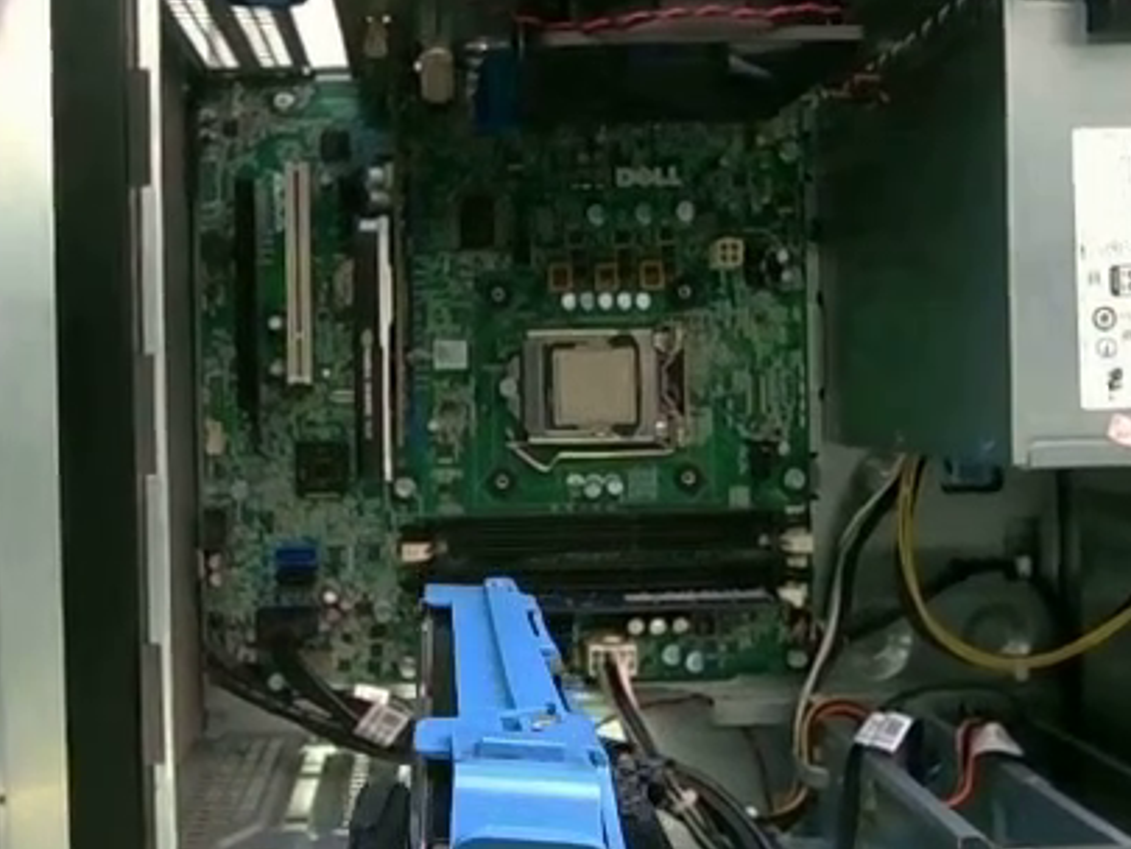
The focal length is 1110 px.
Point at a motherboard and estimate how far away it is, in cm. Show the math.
Pixel: (515, 344)
Edges: (202, 379), (808, 379)
Size in the image = 808 - 202 = 606 px
True size ≈ 24.2 cm
Depth = focal length × true size / size in the image = 1110 × 24.2 / 606 = 44.3 cm
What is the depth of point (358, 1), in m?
0.35
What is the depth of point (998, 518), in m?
0.45
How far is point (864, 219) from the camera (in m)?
0.41
